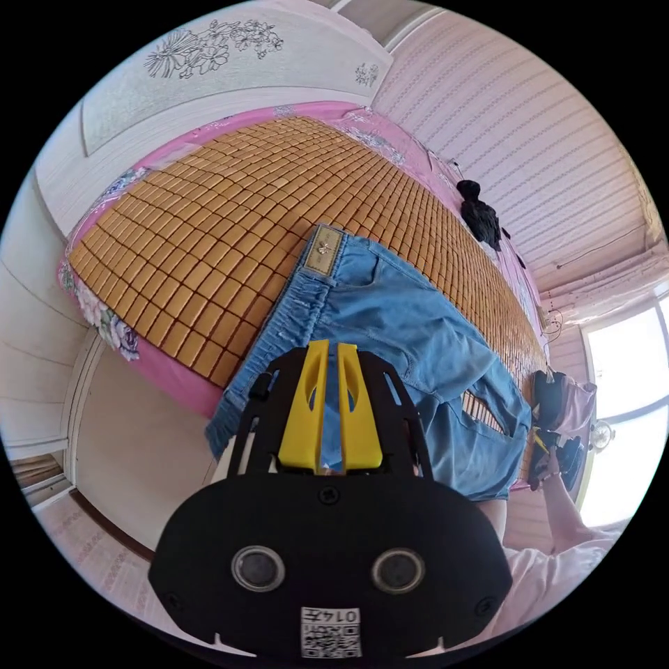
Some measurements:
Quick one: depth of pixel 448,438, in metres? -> Roughly 0.29 m.
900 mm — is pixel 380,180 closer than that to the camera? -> Yes
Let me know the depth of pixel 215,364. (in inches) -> Depth: 8 in.
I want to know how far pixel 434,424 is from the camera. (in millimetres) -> Close to 297 mm.
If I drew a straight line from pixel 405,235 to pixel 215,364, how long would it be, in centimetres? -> I'd say 46 cm.
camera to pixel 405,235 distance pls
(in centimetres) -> 41 cm or so.
